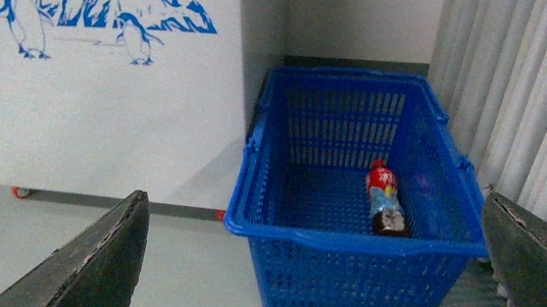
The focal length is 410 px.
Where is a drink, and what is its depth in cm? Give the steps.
Position in the image: (386, 197)
Edges: (370, 203), (397, 196)
Size in the image = sqrt((397 - 370)**2 + (203 - 196)**2) = 28 px
Physical size ~ 5.5 cm
Distance = focal length * physical size / size in the image = 410 * 5.5 / 28 = 80.5 cm
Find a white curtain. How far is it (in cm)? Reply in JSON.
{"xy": [534, 40], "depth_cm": 57.7}
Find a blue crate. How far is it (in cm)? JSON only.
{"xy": [355, 275], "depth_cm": 57.1}
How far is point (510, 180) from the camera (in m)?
0.655
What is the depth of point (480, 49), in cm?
76.0
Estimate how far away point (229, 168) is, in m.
0.719
